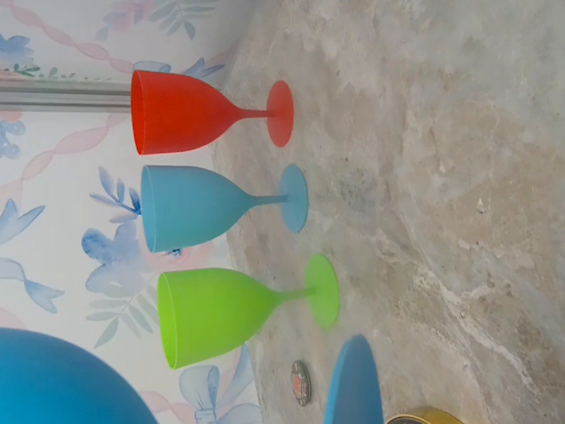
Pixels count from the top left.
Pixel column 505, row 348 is 0cm above the tabletop.
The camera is 25cm above the tabletop.
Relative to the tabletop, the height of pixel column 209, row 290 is 13cm.
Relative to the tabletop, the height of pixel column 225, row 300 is 12cm.
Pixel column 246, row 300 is 10cm above the tabletop.
